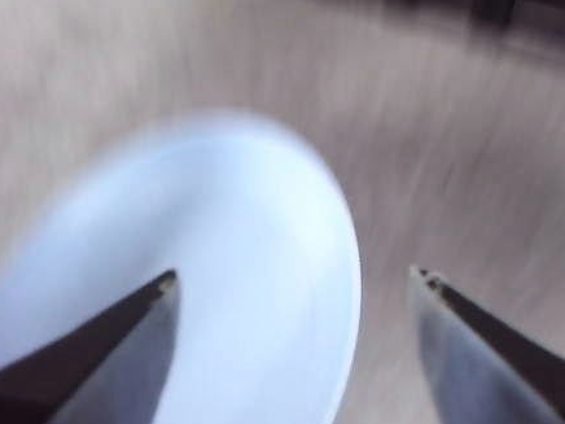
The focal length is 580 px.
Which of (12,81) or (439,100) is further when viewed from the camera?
(12,81)

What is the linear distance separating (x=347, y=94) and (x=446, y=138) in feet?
0.244

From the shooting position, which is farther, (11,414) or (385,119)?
(385,119)

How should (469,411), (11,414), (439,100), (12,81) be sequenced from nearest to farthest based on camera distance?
(11,414)
(469,411)
(439,100)
(12,81)

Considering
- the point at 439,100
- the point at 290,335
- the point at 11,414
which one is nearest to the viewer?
the point at 11,414

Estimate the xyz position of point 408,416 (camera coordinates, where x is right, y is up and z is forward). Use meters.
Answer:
(0.075, -0.121, 0.355)

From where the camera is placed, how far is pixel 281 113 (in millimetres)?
411

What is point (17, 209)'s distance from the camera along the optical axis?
507mm

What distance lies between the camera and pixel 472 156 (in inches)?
13.91

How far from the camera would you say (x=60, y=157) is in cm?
49.4

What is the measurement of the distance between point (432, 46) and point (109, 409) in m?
0.332

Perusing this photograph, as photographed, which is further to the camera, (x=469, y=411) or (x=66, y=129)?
(x=66, y=129)

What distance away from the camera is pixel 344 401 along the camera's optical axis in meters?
0.371

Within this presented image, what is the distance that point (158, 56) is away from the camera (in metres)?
0.463

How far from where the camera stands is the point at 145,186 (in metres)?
0.309

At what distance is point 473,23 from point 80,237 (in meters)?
0.265

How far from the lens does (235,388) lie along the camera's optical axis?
28.6 cm

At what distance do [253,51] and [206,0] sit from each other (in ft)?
0.208

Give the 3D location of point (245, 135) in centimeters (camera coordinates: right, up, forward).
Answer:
(-1.9, 3.8, 29.1)

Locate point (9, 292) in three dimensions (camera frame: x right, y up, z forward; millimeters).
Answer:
(-138, -40, 306)

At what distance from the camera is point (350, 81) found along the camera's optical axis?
39.2cm

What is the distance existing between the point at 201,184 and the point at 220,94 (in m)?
0.148

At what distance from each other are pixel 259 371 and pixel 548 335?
165mm
